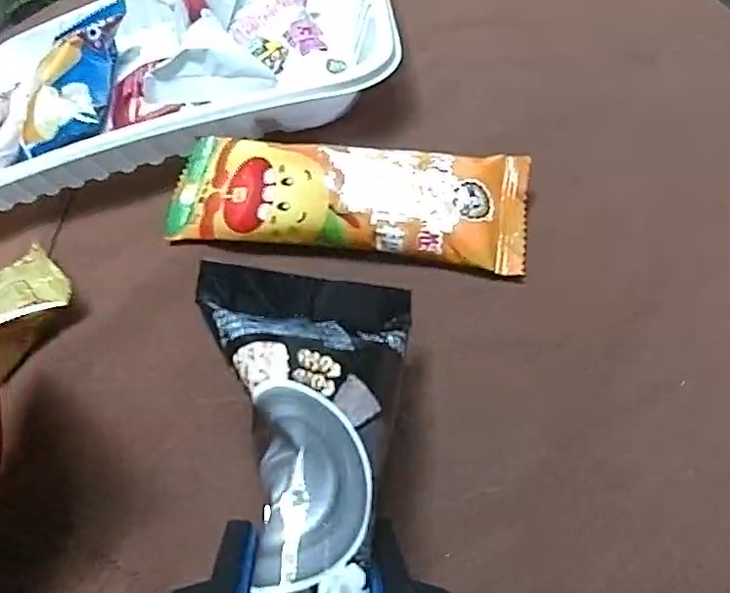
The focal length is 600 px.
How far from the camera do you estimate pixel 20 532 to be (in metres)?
0.152

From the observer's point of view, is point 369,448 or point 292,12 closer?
point 369,448

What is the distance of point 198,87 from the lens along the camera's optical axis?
22.9 centimetres

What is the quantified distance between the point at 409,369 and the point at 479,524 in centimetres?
4.8

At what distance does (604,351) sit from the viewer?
154 mm

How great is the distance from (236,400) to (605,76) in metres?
0.199

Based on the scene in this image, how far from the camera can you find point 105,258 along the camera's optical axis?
0.218 meters

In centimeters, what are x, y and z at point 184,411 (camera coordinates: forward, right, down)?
(16.9, -5.3, 3.3)

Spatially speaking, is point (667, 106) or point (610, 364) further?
point (667, 106)

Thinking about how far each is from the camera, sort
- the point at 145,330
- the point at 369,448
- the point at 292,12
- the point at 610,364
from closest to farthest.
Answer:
the point at 369,448, the point at 610,364, the point at 145,330, the point at 292,12

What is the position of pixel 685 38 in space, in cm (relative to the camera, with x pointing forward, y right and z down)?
(24.6, 15.8, -13.1)

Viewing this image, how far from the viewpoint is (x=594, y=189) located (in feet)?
0.629

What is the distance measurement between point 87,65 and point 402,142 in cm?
18.2

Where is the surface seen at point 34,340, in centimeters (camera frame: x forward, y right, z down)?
(20.0, -12.2, 1.3)

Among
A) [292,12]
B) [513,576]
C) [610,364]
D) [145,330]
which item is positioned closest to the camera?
[513,576]

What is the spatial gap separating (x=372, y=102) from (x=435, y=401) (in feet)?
0.460

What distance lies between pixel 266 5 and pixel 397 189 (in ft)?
0.597

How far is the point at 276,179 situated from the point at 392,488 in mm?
108

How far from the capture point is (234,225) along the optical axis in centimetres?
20.0

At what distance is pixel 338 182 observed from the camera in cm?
19.0

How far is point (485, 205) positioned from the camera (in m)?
0.184

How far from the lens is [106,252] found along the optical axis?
22.1cm

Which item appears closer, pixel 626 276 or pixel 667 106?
pixel 626 276
